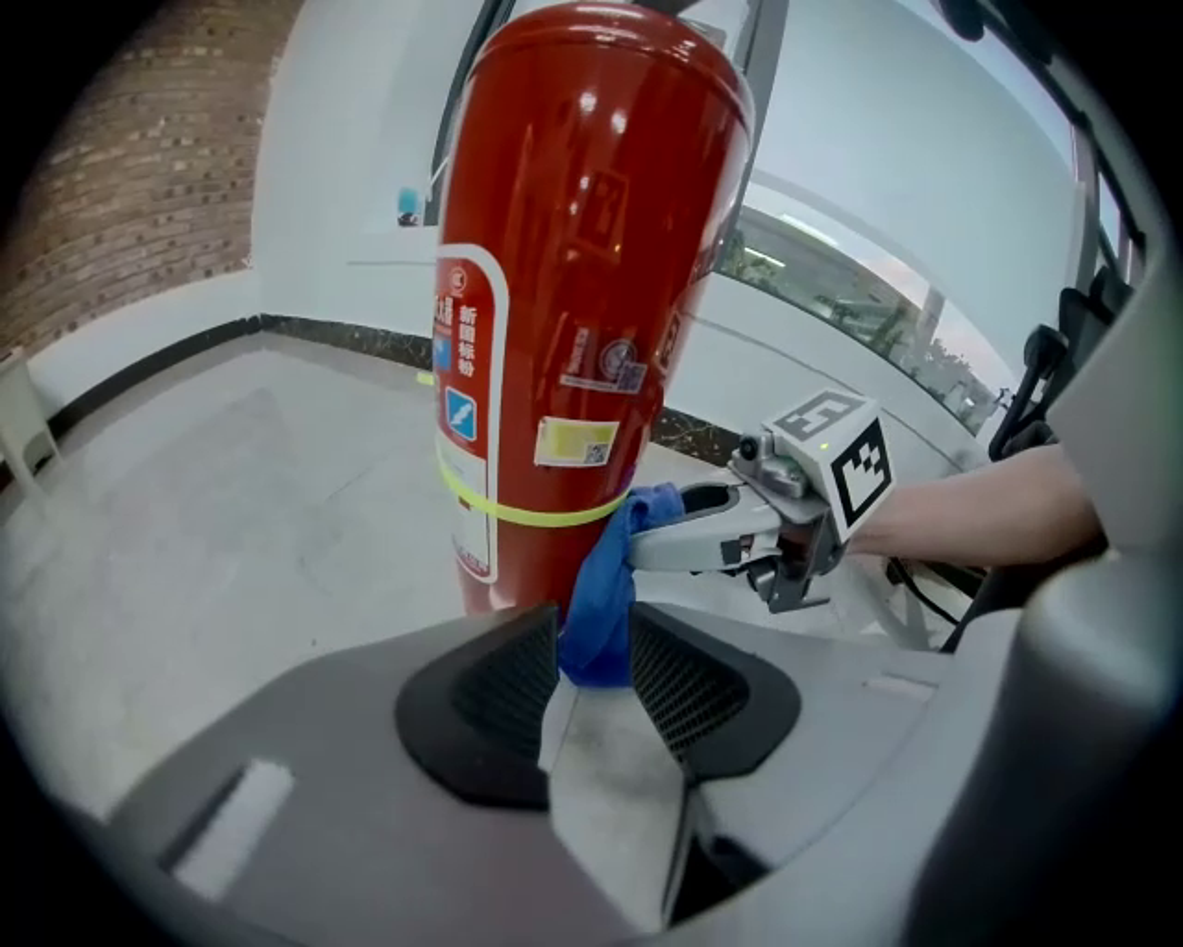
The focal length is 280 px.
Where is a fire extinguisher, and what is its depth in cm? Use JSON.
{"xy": [594, 243], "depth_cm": 7.2}
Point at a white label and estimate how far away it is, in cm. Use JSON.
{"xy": [466, 400], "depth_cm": 10.7}
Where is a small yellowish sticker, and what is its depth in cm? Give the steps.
Location: (577, 444)
Edges: (537, 440), (611, 447)
Size in the image = √((611 − 537)² + (447 − 440)²) = 74 px
Actual size ≈ 3.2 cm
Depth = focal length × actual size ÷ size in the image = 280 × 3.2 ÷ 74 = 12.1 cm
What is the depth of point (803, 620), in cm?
32.6
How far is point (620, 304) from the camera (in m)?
0.09
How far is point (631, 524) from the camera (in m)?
0.18
